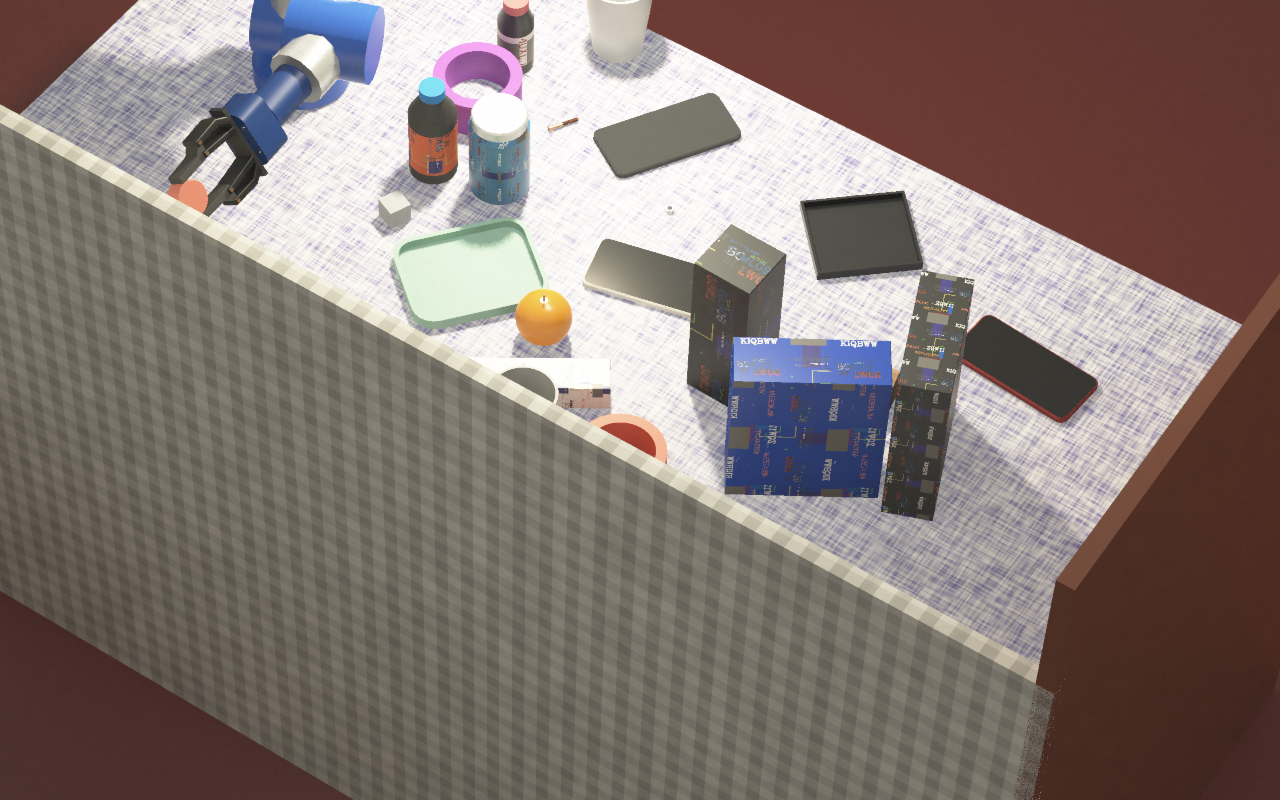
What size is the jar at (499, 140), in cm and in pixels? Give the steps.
True span ≈ 13.1 cm
Edge pixels: (499, 93), (499, 204)
Apparent span = 204 - 93 = 111 px
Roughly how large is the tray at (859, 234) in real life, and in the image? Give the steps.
True span ≈ 12.3 cm
Edge pixels: (807, 240), (914, 229)
Apparent span = √((914 - 807)² + (240 - 229)²) = 108 px
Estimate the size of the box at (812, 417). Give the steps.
True span ≈ 16.8 cm
Edge pixels: (727, 415), (887, 419)
Apparent span = √((887 - 727)² + (419 - 415)²) = 160 px
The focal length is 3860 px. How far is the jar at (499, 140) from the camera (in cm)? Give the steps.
Depth = focal length · true span / apparent span = 3860 · 13.1 / 111 = 455.5 cm
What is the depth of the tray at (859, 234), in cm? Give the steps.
Depth = focal length · true span / apparent span = 3860 · 12.3 / 108 = 439.6 cm
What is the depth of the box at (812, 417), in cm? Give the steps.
Depth = focal length · true span / apparent span = 3860 · 16.8 / 160 = 405.3 cm
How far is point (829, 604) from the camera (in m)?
3.743
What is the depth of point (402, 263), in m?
4.345
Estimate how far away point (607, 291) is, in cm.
432.5
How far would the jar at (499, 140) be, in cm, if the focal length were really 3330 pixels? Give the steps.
Depth = focal length · true span / apparent span = 3330 · 13.1 / 111 = 393.0 cm
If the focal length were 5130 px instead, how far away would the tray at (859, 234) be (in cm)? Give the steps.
Depth = focal length · true span / apparent span = 5130 · 12.3 / 108 = 584.3 cm
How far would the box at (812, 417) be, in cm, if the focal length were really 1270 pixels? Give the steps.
Depth = focal length · true span / apparent span = 1270 · 16.8 / 160 = 133.3 cm
